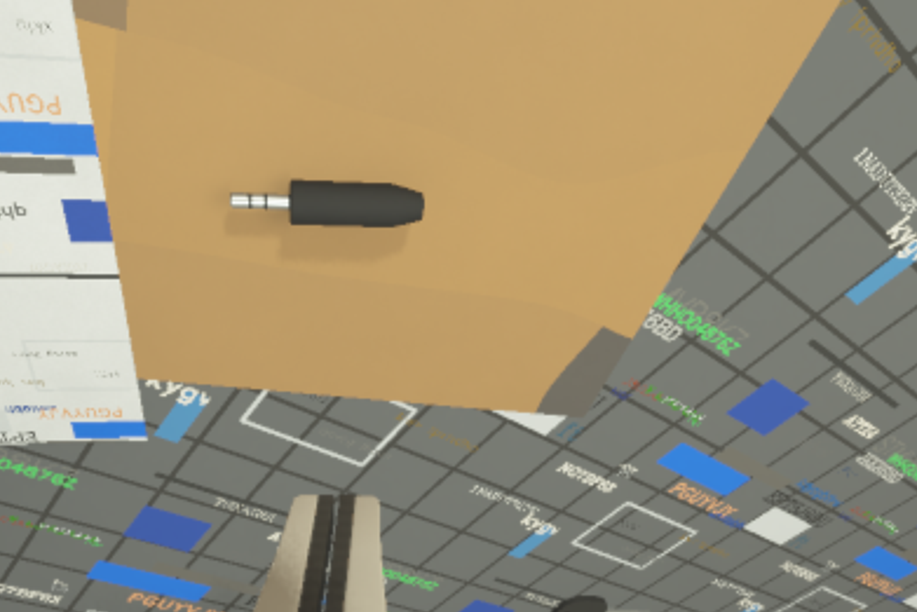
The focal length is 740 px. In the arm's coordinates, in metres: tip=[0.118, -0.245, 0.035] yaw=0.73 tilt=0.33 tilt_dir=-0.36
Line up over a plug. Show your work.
Plug: pixel (341, 202)
Going straight down, the gripper lands at: (304, 214)
Error right in the picture ≈ 0.009 m
Error up in the picture ≈ 0.008 m
Picture right, in the arm's axes = (cos(yaw), sin(yaw)) = (cos(0.73), sin(0.73)) = (0.745, 0.667)
Picture up, in the arm's axes = (-sin(yaw), cos(yaw)) = (-0.667, 0.745)
Move = error right · picture right + error up · picture up = 0.009 · (0.745, 0.667) + 0.008 · (-0.667, 0.745) = (0.001, 0.012) m
Target = tip + move = (0.118, -0.245) + (0.001, 0.012) = (0.119, -0.233) m
Length of the move = √(0.001² + 0.012²) = 0.012 m
Lined up before the move (within 0.02 m)? 0.012 < 0.02, so yes
